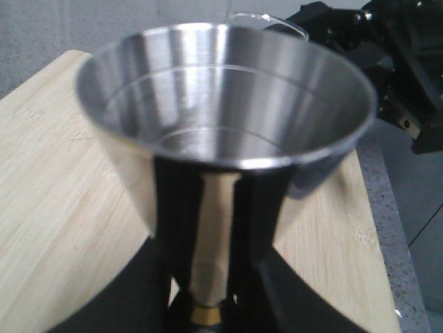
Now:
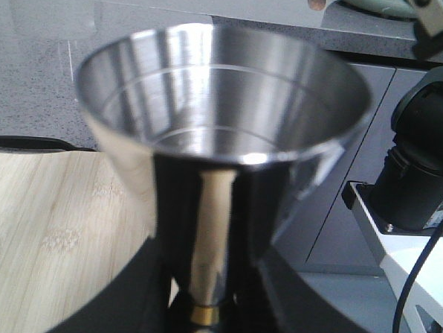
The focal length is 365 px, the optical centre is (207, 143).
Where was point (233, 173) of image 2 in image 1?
moved
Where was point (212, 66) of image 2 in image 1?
moved
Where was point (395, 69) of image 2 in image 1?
out of view
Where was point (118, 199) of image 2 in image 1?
hidden
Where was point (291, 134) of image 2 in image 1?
moved
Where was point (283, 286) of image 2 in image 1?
on the gripper
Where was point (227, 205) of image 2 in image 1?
moved
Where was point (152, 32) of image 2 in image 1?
moved
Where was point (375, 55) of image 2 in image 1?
out of view
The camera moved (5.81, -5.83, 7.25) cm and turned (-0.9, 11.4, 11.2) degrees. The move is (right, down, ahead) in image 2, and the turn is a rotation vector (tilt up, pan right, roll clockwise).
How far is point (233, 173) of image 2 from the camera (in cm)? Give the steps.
In image 1: it moved, so can't triangulate
Estimated depth ≈ 5.1 cm
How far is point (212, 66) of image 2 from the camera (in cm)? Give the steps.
In image 1: it moved, so can't triangulate
Estimated depth ≈ 10.5 cm
